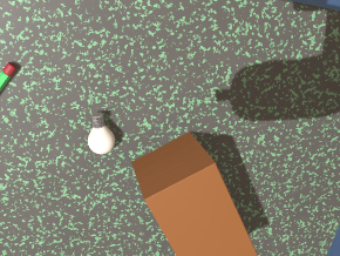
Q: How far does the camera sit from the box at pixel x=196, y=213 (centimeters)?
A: 34 centimeters
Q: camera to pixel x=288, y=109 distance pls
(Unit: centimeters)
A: 41 centimeters
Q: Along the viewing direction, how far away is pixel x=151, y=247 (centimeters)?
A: 43 centimeters
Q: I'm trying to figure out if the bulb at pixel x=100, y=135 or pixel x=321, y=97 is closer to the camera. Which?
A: the bulb at pixel x=100, y=135
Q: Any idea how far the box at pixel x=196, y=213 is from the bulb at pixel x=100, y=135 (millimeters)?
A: 115 millimeters
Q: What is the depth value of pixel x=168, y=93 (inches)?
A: 14 inches
